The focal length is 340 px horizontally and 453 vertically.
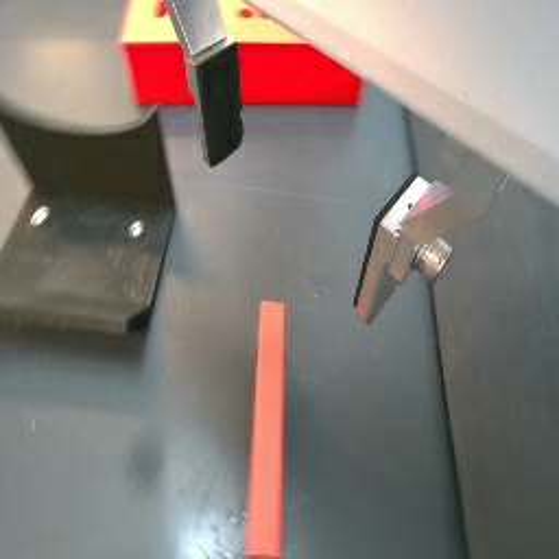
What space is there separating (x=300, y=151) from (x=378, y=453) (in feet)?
0.684

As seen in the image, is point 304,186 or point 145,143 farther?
point 304,186

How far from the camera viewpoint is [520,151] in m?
0.058

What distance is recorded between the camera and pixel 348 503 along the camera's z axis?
199 millimetres

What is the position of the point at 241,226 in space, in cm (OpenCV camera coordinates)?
(-2.6, -3.3, 28.2)

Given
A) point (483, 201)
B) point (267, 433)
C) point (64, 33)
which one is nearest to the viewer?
point (483, 201)

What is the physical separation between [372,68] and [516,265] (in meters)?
0.199

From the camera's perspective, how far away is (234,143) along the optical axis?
179mm

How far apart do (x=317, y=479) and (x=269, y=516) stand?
0.054 meters

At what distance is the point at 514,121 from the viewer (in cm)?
5.7

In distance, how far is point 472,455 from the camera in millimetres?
199

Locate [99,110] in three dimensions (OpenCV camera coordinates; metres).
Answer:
(-0.171, -0.125, 0.333)

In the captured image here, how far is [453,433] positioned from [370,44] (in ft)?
0.657

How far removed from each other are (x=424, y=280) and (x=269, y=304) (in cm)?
13.7

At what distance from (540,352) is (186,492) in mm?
211

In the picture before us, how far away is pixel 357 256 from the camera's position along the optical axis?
0.274 meters

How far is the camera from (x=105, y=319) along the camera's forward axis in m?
0.199

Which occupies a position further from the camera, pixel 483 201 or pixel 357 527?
pixel 357 527

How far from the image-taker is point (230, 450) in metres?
0.208

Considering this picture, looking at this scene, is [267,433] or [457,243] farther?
[457,243]

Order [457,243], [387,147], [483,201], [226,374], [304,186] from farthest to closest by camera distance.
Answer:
[387,147]
[304,186]
[457,243]
[226,374]
[483,201]

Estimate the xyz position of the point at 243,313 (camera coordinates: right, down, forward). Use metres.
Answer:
(-0.021, 0.018, 0.248)

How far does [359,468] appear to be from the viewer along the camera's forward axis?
0.208 meters
